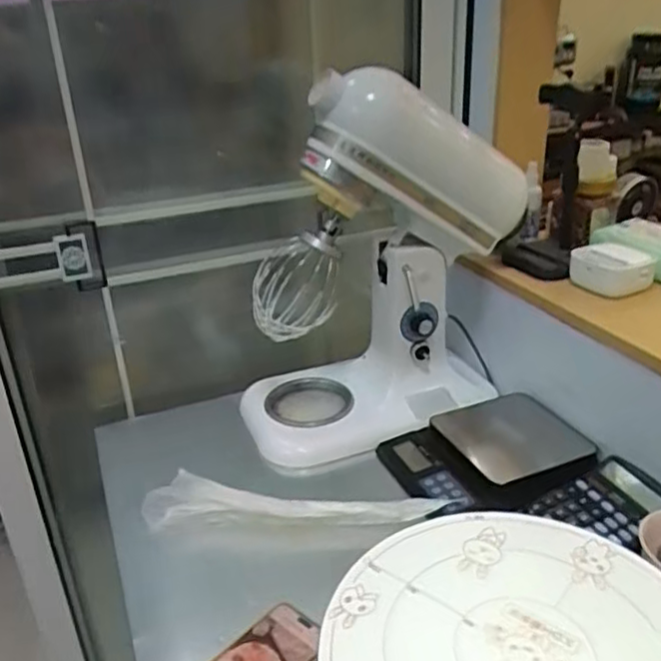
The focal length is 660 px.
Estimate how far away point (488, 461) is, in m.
0.85
